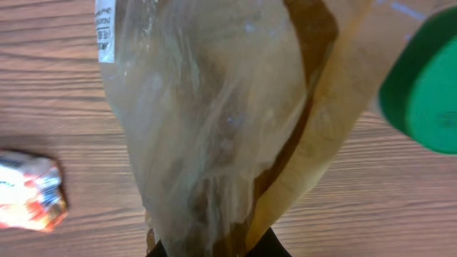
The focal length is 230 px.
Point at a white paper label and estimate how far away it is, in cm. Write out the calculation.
Position in the image: (105, 53)
Opposite edges: (96, 31), (114, 31)
Span in pixels = 114 - 96 = 18 px
Physical span ~ 1.3 cm
Depth = focal length * physical span / span in pixels = 230 * 1.3 / 18 = 16.6 cm
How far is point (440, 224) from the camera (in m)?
0.261
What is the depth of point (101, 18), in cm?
15.8
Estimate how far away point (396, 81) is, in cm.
10.6
